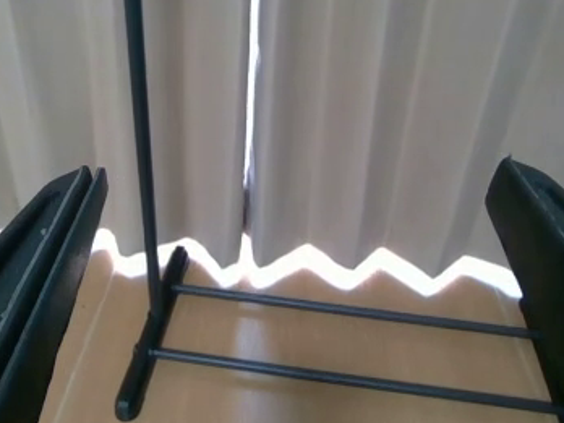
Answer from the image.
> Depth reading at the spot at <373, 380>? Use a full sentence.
From the lens, the spot at <373, 380> is about 95cm away.
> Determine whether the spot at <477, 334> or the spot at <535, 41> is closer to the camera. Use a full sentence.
Comparing the spot at <477, 334> and the spot at <535, 41>, the smaller distance from the camera belongs to the spot at <535, 41>.
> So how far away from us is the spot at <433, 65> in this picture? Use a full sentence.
In camera coordinates, the spot at <433, 65> has a depth of 88cm.
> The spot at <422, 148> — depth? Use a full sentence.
By my estimate, the spot at <422, 148> is 97cm from the camera.
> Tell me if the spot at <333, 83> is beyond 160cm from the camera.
no
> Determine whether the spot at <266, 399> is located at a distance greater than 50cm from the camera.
yes
